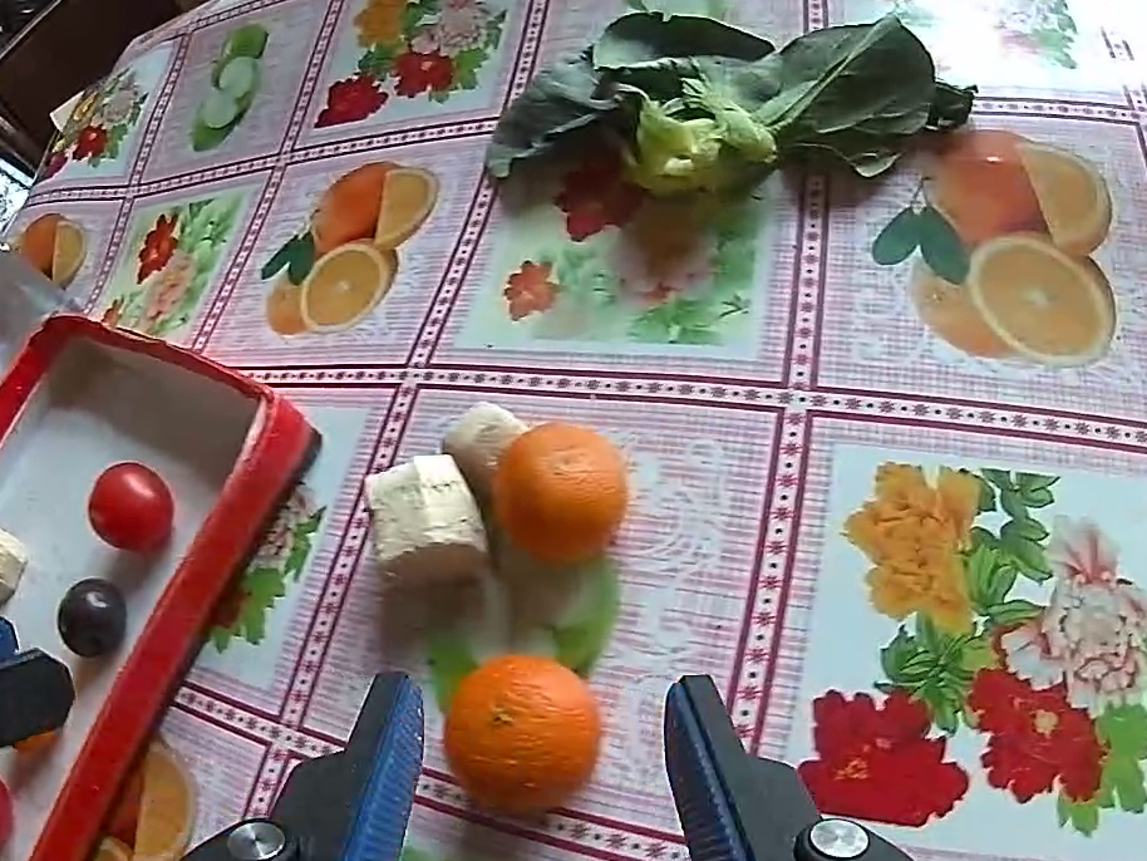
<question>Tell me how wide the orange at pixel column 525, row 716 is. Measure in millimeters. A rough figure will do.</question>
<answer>34 mm</answer>
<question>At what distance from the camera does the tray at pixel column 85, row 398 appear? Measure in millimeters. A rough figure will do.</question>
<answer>325 mm</answer>
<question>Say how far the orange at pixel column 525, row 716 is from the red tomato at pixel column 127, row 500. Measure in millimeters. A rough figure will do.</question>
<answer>169 mm</answer>
